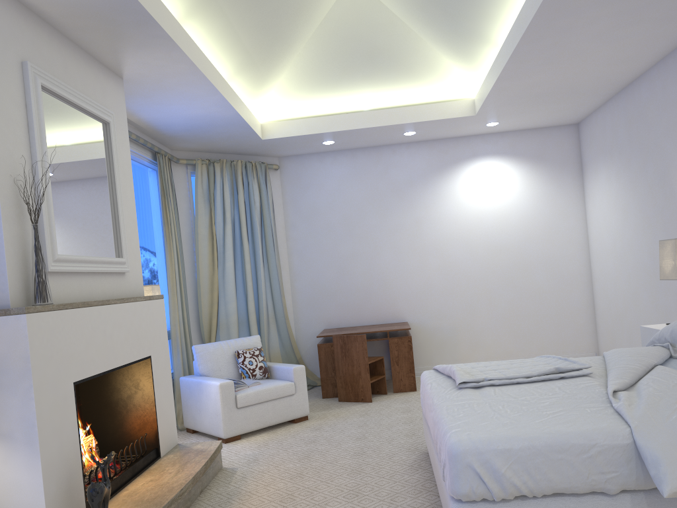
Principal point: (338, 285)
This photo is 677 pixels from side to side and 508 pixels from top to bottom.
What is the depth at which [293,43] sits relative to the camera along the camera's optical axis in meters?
4.78

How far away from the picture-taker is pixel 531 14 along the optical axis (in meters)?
3.34

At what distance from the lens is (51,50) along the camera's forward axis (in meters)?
2.86

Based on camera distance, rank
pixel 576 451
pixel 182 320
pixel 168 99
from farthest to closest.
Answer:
pixel 182 320 → pixel 168 99 → pixel 576 451

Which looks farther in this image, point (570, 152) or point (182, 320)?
point (570, 152)

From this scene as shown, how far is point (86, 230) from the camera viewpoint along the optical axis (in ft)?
9.90

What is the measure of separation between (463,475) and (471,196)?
14.9ft

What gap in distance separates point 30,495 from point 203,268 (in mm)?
3485

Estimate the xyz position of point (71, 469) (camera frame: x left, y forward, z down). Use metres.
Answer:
(1.15, 2.52, 0.79)

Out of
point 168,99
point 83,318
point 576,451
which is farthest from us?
point 168,99

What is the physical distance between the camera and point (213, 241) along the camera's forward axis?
5.70 meters

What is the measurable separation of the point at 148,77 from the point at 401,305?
3.56 meters

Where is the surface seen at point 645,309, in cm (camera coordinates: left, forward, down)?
(-259, 493, 21)

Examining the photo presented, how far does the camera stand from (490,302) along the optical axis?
6.21 metres

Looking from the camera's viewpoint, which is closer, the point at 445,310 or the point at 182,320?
the point at 182,320

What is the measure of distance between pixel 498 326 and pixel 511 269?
616 mm

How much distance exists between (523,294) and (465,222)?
973mm

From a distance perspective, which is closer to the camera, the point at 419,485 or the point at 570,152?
the point at 419,485

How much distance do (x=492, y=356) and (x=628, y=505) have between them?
4.19 meters

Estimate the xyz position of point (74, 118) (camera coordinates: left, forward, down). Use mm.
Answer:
(1355, 3003, -858)

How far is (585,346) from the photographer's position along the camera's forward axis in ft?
20.2

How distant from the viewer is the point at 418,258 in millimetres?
6260

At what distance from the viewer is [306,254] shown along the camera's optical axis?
635cm
